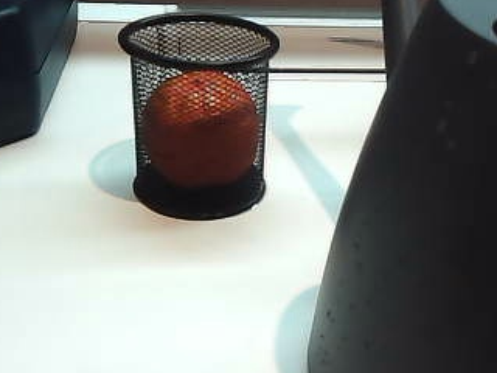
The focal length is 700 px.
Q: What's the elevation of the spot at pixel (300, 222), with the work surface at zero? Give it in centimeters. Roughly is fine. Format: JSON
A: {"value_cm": 0}
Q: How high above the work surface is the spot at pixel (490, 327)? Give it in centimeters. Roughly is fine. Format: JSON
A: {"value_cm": 9}
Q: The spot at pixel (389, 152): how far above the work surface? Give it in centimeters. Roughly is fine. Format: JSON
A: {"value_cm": 12}
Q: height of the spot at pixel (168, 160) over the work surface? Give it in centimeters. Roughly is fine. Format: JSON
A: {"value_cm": 4}
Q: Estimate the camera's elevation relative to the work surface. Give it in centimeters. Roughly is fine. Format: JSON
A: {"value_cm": 23}
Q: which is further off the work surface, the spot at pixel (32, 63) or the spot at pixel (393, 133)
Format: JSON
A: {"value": "spot at pixel (393, 133)"}
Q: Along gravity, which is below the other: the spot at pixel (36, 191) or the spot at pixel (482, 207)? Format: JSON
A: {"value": "spot at pixel (36, 191)"}
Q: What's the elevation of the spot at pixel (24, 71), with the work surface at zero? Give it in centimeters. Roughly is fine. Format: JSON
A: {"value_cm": 5}
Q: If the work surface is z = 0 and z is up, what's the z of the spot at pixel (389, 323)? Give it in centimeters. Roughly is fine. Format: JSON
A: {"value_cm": 7}
